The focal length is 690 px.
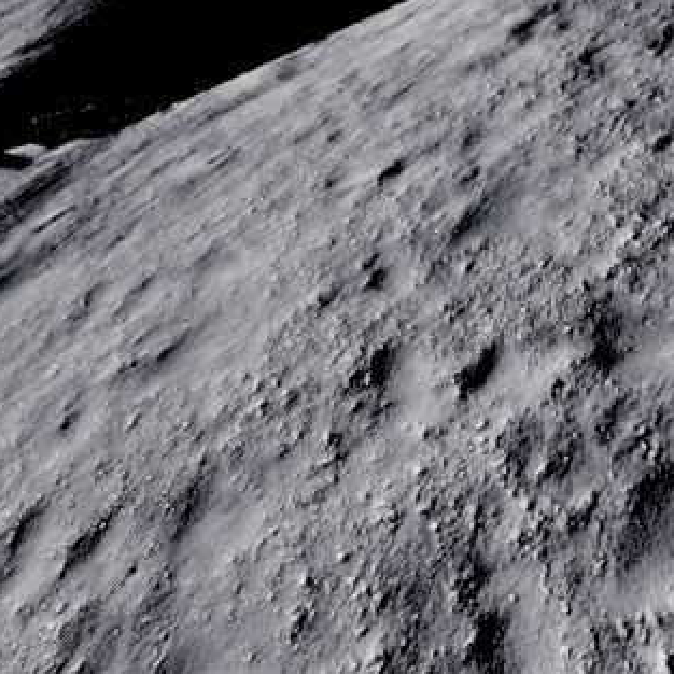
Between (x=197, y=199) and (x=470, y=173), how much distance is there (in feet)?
16.8

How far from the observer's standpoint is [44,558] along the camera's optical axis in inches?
286

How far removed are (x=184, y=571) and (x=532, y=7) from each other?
10.3 metres

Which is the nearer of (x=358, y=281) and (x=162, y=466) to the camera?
(x=162, y=466)

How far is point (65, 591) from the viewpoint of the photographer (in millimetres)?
6854

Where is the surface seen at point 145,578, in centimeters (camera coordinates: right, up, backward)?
(-166, -204, -653)

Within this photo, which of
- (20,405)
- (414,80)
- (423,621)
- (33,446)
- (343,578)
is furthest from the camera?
(414,80)

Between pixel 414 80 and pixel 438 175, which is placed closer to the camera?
pixel 438 175

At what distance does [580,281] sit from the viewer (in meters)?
6.52

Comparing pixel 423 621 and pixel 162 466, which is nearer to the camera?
pixel 423 621

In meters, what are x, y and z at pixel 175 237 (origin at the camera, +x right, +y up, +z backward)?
(-2.55, 1.64, -10.94)

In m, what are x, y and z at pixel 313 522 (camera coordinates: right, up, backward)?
(-0.18, -1.49, -6.10)

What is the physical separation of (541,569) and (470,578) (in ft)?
1.66

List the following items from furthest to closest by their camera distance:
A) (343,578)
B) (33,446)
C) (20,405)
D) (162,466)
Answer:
(20,405), (33,446), (162,466), (343,578)

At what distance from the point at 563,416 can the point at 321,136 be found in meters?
7.20

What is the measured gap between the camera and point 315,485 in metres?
6.35

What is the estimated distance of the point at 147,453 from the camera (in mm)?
7658

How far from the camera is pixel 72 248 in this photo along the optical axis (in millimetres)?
12407

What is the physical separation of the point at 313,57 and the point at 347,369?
1035 centimetres

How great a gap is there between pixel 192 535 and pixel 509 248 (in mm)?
4192

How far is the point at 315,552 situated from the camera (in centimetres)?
589

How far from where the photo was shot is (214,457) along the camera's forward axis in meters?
7.16

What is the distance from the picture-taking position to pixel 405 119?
34.0ft
